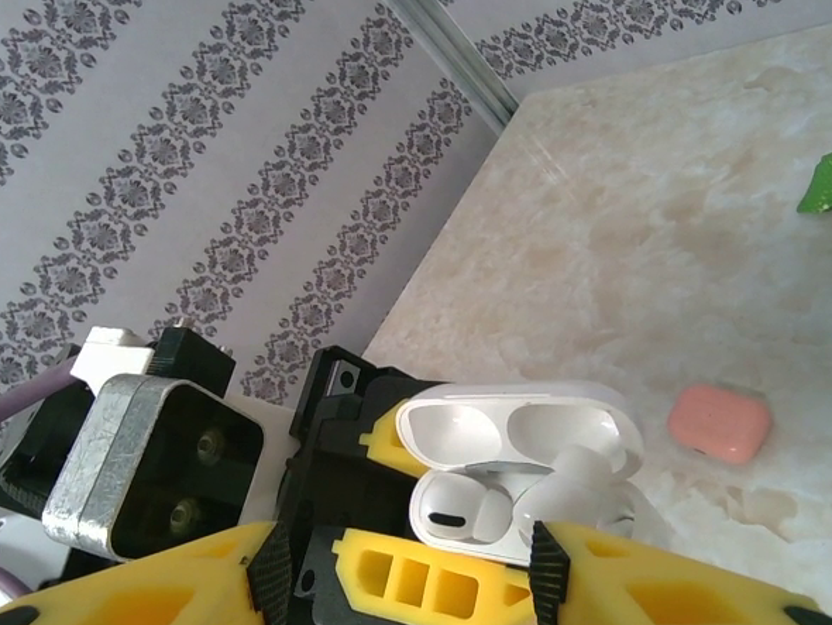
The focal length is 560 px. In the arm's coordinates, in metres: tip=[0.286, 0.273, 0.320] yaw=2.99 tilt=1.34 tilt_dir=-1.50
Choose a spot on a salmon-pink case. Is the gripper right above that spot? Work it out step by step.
Salmon-pink case: at (718, 422)
Spot straight below the gripper: below the image
Gap right in the image ≈ 0.013 m
Gap up in the image ≈ 0.175 m
Image right, in the arm's axes = (cos(yaw), sin(yaw)) = (cos(2.99), sin(2.99)) = (-0.989, 0.151)
Image up, in the arm's axes = (-sin(yaw), cos(yaw)) = (-0.151, -0.989)
Move = gap right · image right + gap up · image up = 0.013 · (-0.989, 0.151) + 0.175 · (-0.151, -0.989) = (-0.039, -0.171) m
Goal = tip + move = (0.286, 0.273) + (-0.039, -0.171) = (0.247, 0.102) m
Length of the move = √((-0.039)² + (-0.171)²) = 0.175 m
Lined up (within 0.02 m)? 0.175 ≥ 0.02, so no
